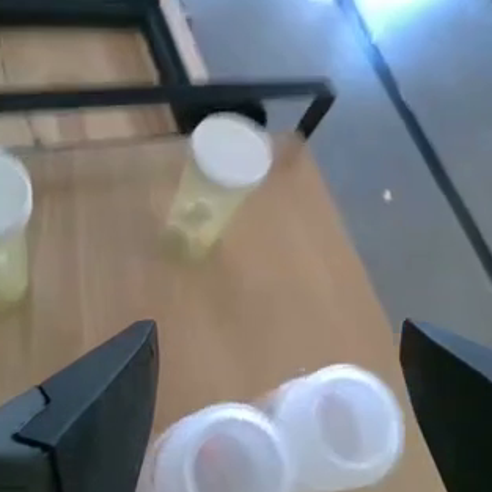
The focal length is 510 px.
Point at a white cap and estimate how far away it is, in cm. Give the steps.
Pixel: (231, 142)
Opposite edges: (192, 150), (271, 150)
Size in pixels = 271 - 192 = 79 px
True size ≈ 2.6 cm
Distance = focal length * true size / size in pixels = 510 * 2.6 / 79 = 16.8 cm
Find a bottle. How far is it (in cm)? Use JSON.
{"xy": [214, 489], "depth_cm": 12.0}
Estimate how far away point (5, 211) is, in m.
0.13
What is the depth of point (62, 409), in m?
0.07
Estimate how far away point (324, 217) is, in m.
0.24
